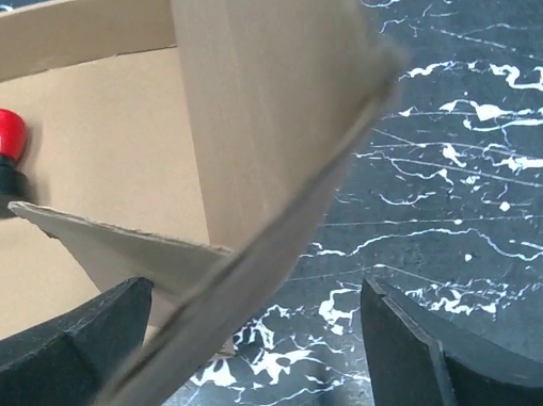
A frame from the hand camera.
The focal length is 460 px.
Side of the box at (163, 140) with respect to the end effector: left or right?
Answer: Left!
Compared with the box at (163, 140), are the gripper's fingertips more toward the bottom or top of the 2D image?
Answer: The gripper's fingertips are nearer the bottom of the 2D image than the box at (163, 140).
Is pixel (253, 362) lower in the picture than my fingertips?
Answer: Yes.
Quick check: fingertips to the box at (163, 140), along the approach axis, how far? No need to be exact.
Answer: I'd say 20 cm.
